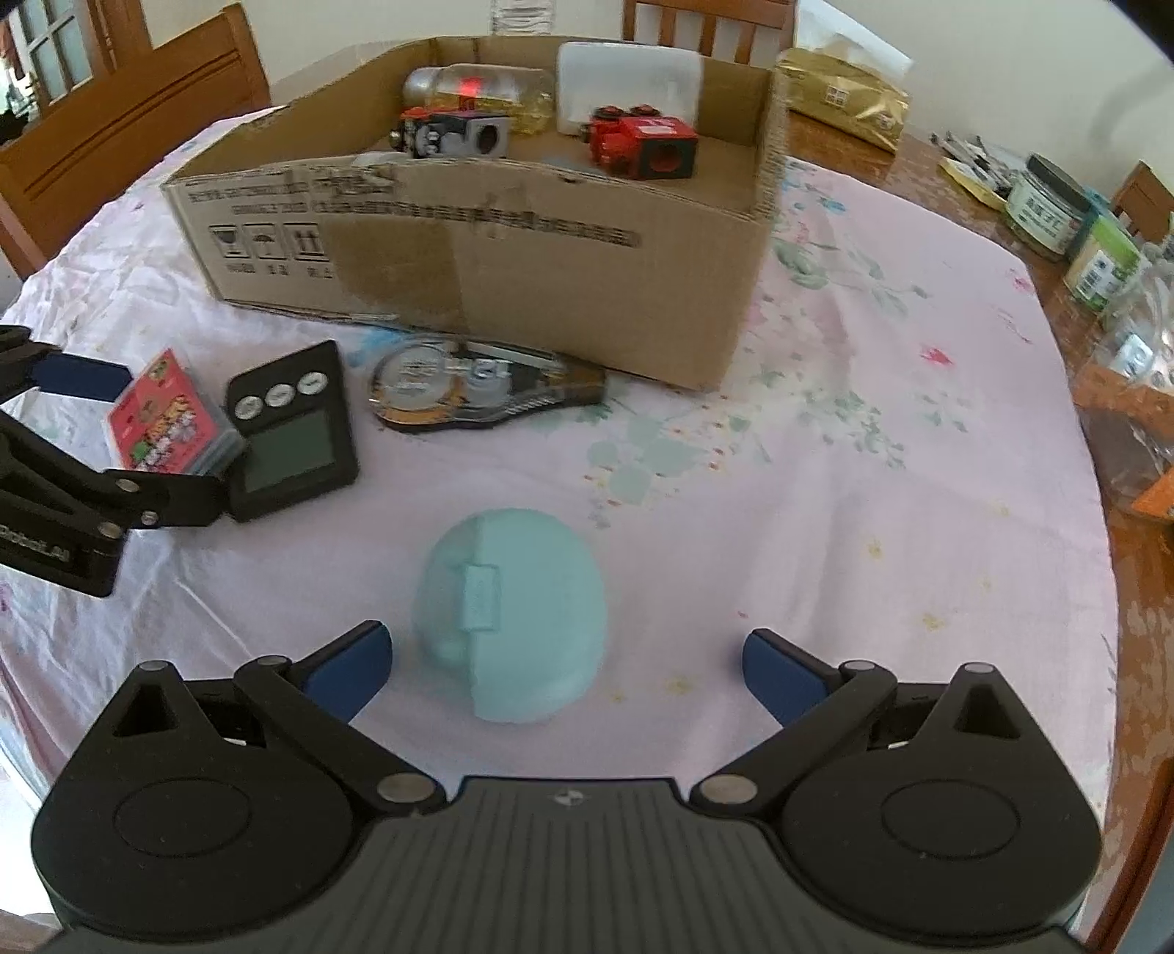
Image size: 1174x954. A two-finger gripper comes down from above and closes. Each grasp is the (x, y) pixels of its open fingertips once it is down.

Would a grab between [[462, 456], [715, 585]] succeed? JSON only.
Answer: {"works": false, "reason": "slips"}

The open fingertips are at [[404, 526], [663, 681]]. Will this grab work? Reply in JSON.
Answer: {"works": true}

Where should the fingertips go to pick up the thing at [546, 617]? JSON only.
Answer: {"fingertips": [[388, 650], [637, 586]]}

